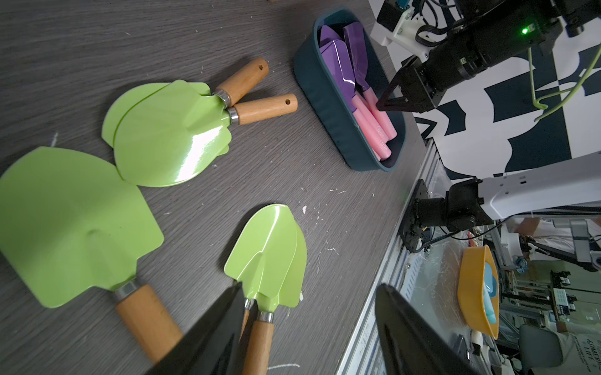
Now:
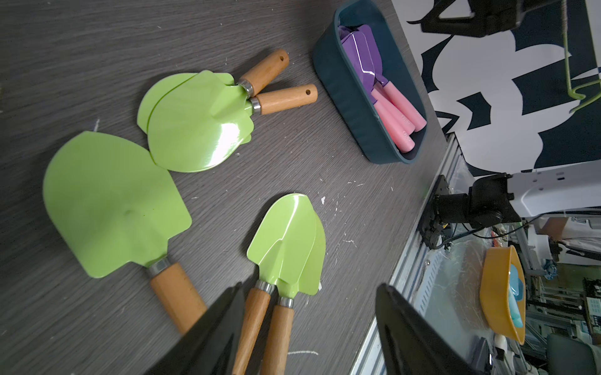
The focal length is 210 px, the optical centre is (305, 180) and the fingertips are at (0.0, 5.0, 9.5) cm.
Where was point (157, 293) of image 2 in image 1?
[124, 319]
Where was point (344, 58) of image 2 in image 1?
[323, 68]
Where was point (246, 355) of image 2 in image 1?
out of view
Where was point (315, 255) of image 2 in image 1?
[296, 266]
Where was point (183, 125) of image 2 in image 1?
[154, 137]
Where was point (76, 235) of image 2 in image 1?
[28, 261]
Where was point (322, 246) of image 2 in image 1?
[303, 256]
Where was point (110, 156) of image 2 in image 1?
[69, 173]
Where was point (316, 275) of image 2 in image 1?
[297, 286]
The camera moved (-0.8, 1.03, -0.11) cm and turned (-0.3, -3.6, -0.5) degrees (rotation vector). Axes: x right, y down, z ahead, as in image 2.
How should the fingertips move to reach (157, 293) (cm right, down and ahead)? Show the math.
Same point in image 1: (124, 319)
Lens distortion: small, but non-square pixels can throw off triangulation
Estimated depth ≈ 15.9 cm
Right of the camera ≈ -11.3 cm
Down from the camera ≈ 8.1 cm
Offset = (right, down, depth) - fingertips = (-11.3, 8.1, 15.9) - (0.0, 5.0, 9.5) = (-11.3, 3.1, 6.4) cm
Would the fingertips close on that exact spot? no
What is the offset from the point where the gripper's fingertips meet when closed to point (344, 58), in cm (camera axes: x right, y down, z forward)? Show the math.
Same point in image 1: (323, 68)
Lens distortion: small
With the camera's turn undone = (323, 68) rotated by (0.3, 3.6, 0.5) degrees = (337, 66)
Disparity in y = 66 - 58 = 8 px, too small to triangulate
Estimated depth ≈ 26.8 cm
Right of the camera ≈ 4.9 cm
Down from the camera ≈ -14.5 cm
Offset = (right, down, depth) - fingertips = (4.9, -14.5, 26.8) - (0.0, 5.0, 9.5) = (4.9, -19.5, 17.3) cm
Would the fingertips close on that exact spot? no
